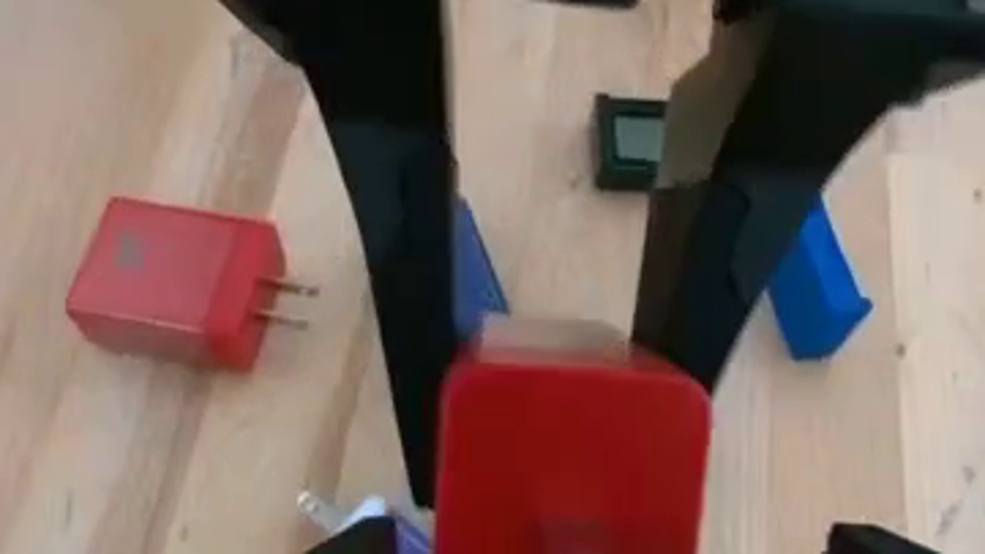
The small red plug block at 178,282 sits 273 millimetres from the camera.
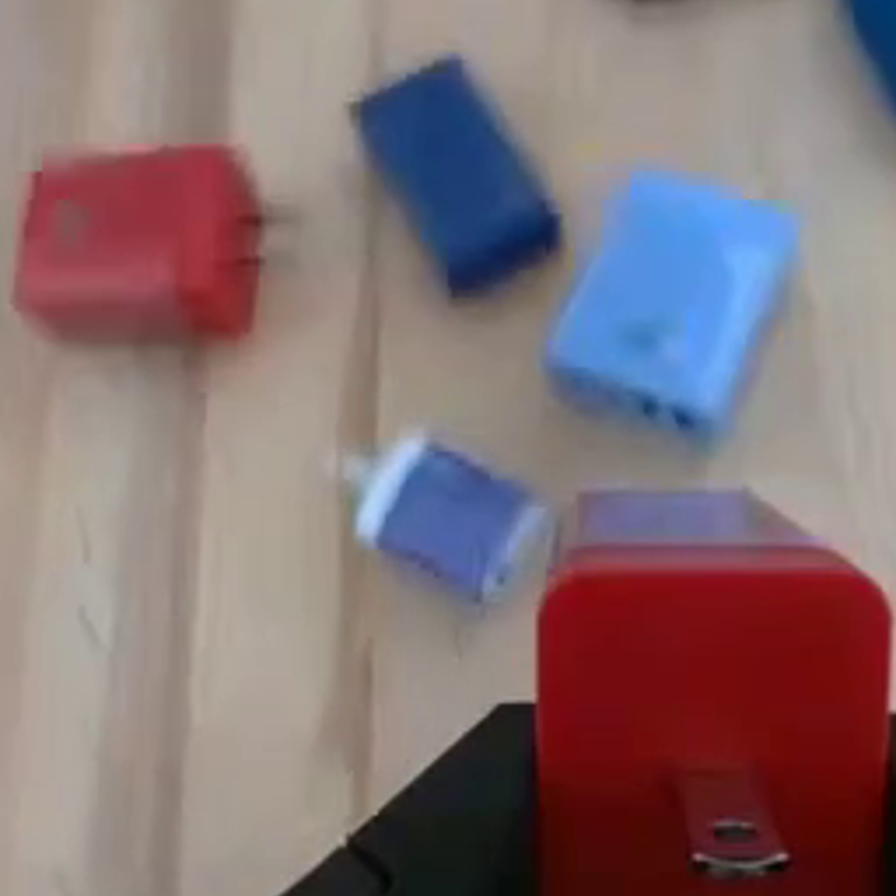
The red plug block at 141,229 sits 282 millimetres from the camera.
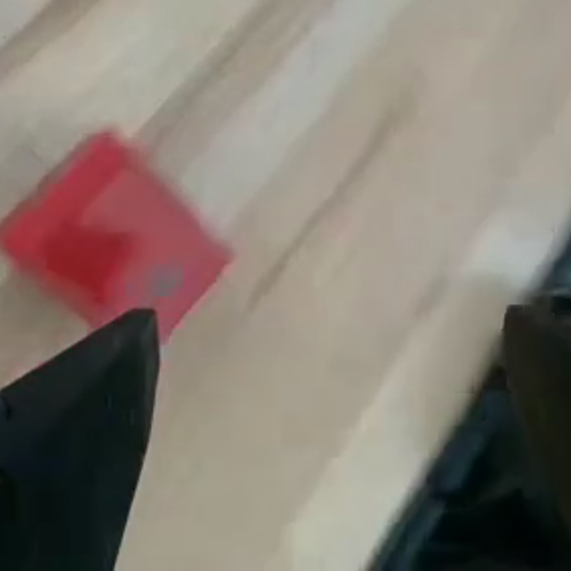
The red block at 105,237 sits 185 millimetres from the camera.
